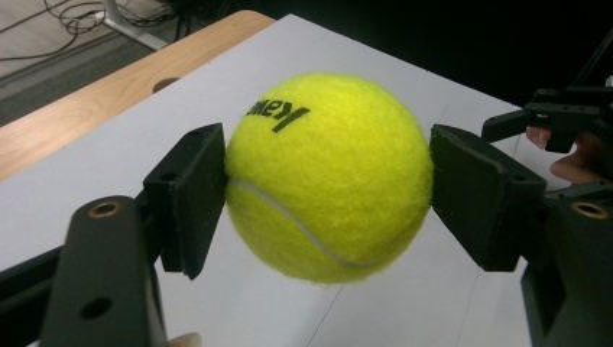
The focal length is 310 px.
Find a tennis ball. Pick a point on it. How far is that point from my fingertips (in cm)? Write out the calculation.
Where the fingertips would meet: pixel (319, 159), depth ≈ 10.8 cm
Tennis ball: pixel (328, 162), depth ≈ 6.7 cm
Forward = object depth - fingertip depth = 6.7 - 10.8 = -4.1 cm
Right of the fingertips ≈ 0.0 cm
Down from the fingertips ≈ 0.2 cm
Straight-line distance = √(forward² + right² + down²) = √((-4.1)² + 0.0² + 0.2²) = 4.1 cm
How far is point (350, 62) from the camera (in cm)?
46.7
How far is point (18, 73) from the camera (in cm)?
142.1
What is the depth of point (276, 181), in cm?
6.9
